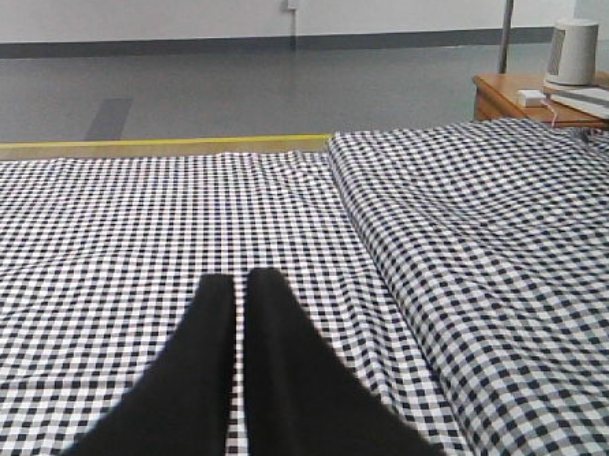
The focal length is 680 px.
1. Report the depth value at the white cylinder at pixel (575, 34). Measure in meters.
1.812 m
